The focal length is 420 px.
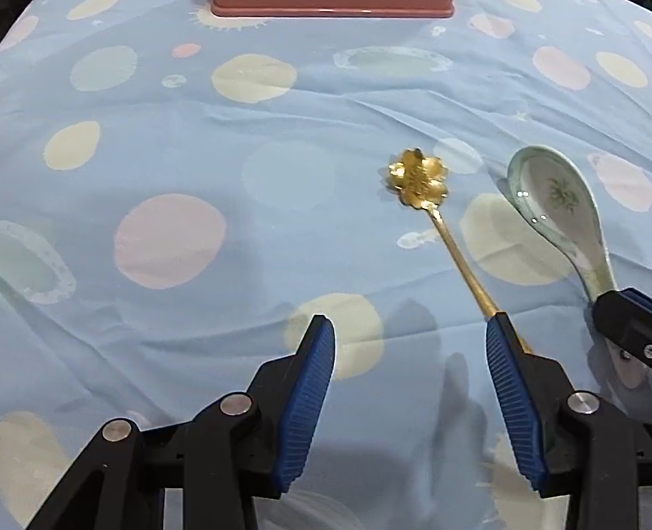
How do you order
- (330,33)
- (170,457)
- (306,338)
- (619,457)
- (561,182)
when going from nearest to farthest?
1. (619,457)
2. (170,457)
3. (306,338)
4. (561,182)
5. (330,33)

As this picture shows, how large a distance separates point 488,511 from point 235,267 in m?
0.128

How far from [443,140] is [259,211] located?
0.099 meters

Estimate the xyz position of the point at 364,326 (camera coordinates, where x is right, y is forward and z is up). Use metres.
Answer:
(0.014, 0.153, -0.022)

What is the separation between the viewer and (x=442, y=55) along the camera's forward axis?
0.783 feet

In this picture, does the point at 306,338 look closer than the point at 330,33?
Yes

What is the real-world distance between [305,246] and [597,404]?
122 mm

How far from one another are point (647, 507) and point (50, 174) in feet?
1.013

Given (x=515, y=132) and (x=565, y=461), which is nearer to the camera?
(x=565, y=461)

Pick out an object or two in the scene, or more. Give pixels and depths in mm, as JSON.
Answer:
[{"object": "soup spoon", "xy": [559, 199], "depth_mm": 169}, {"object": "flower-shaped bowl", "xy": [414, 173], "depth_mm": 180}]

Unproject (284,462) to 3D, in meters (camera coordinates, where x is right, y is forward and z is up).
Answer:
(-0.009, 0.076, -0.038)

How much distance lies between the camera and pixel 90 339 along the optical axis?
0.469 feet

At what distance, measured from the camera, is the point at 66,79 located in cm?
21.5

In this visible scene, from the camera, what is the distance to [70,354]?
139 millimetres

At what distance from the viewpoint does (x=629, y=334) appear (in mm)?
127

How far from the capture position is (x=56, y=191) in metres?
0.174

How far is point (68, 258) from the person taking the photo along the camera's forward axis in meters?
0.158

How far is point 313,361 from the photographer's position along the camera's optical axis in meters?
0.105
